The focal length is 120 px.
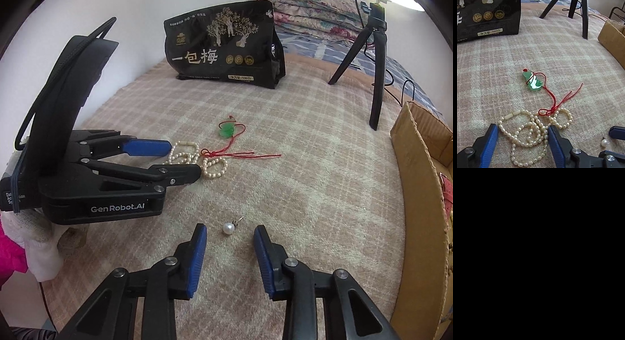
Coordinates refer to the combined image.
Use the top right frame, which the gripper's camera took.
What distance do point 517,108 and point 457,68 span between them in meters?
0.11

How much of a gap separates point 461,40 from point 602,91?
0.26 metres

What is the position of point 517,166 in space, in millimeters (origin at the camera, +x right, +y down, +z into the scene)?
(-19, 76, 91)

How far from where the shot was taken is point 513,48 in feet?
0.62

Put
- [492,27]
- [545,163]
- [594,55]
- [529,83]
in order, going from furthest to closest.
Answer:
1. [594,55]
2. [492,27]
3. [529,83]
4. [545,163]

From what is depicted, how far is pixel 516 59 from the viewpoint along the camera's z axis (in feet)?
0.57

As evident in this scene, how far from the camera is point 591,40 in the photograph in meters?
0.27

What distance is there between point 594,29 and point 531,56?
0.27m

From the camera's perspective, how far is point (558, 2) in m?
0.53

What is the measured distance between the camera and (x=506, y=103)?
12.8 centimetres

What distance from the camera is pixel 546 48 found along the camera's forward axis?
8.01 inches

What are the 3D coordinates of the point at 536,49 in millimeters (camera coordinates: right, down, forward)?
(-6, -57, 196)

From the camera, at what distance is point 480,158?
0.197 ft

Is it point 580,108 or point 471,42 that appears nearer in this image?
point 580,108

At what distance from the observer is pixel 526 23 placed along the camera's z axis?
0.26 meters

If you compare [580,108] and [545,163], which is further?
[580,108]

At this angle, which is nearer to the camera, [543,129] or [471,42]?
[543,129]

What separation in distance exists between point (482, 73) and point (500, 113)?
0.06 m

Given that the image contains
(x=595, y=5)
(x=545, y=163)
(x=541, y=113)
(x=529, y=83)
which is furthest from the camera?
(x=595, y=5)

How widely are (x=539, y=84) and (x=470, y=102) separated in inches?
3.41

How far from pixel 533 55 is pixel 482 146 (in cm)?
14.8

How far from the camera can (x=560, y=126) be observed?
0.12 meters

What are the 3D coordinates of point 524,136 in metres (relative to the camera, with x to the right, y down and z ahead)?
(-0.016, 0.052, 0.110)
